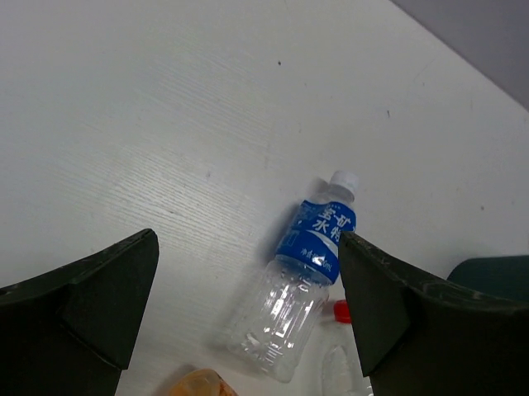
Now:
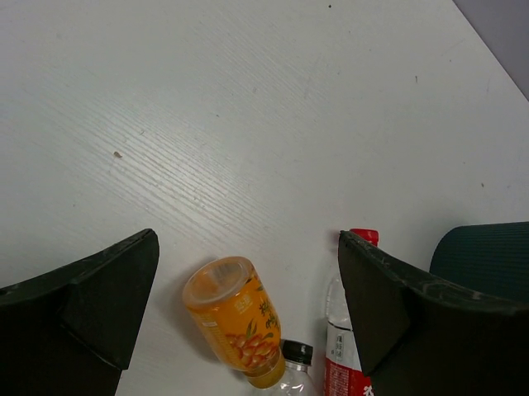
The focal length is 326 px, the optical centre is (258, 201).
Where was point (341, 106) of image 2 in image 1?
[309, 166]
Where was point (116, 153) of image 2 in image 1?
hidden
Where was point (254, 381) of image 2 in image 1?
out of view
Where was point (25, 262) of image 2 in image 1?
out of view
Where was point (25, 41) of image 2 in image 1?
out of view
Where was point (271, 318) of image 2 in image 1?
out of view
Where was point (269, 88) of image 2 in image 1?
[224, 168]
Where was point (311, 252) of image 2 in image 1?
[298, 332]
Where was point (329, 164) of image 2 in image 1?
hidden
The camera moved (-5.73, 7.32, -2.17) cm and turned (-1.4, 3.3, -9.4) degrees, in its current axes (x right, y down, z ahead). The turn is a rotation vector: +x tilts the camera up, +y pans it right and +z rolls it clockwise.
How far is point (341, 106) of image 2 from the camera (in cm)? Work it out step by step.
In image 1: (309, 166)
Lens distortion: small
With the camera's turn undone = (309, 166) rotated by (1.4, -3.3, 9.4) degrees = (296, 165)
Shift in y = 165 - 106 = 59 px
Pixels from centre = 165 - 201 = -36 px
Depth = (focal length * move down - pixels from centre * move ahead) / shift = (326 * 7.32 - (-36) * (-2.17)) / 59 = (2386.32 - 78.12) / 59 = 2308.2 / 59 = 39.1 cm
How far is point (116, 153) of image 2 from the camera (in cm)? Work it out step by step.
In image 1: hidden, so can't triangulate
Depth by eye ~ 27.6 cm
